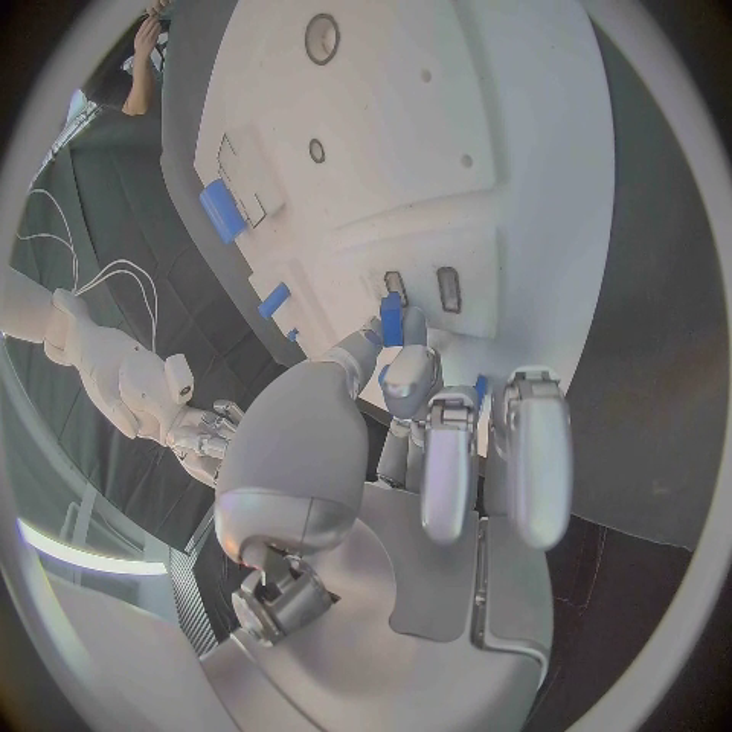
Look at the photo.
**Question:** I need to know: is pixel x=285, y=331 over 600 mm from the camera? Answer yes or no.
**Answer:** No

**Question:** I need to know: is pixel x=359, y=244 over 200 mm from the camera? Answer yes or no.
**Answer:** No

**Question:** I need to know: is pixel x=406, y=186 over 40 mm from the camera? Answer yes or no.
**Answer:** Yes

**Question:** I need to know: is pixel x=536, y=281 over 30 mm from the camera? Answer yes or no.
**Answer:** Yes

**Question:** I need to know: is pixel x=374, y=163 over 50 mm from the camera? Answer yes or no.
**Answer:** Yes

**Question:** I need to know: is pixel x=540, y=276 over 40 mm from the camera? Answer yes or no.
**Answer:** Yes

